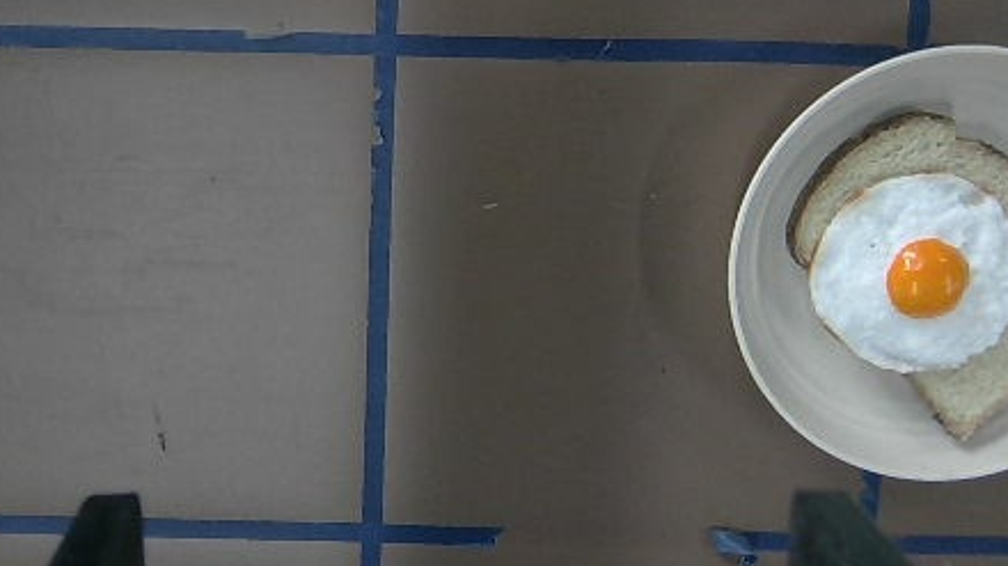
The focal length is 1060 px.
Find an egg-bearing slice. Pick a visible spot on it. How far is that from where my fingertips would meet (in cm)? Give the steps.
Where the fingertips would meet: at (457, 520), depth ~ 16.0 cm
Egg-bearing slice: at (915, 262), depth ~ 46.4 cm
Forward = object depth - fingertip depth = 46.4 - 16.0 = 30.4 cm
Right of the fingertips ~ 22.4 cm
Down from the fingertips ~ -0.4 cm
Total distance = sqrt(forward**2 + right**2 + down**2) = sqrt(30.4**2 + 22.4**2 + (-0.4)**2) = 37.8 cm
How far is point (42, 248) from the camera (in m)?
0.499
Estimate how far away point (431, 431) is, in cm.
51.1
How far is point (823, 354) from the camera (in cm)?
49.1
